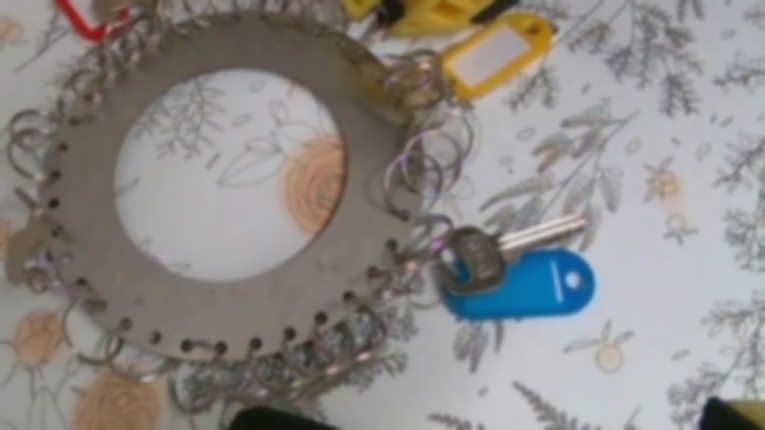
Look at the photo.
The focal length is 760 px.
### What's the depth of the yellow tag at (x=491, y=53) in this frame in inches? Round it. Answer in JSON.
{"answer_in": 11}

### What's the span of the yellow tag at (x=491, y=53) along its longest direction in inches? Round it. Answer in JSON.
{"answer_in": 2}

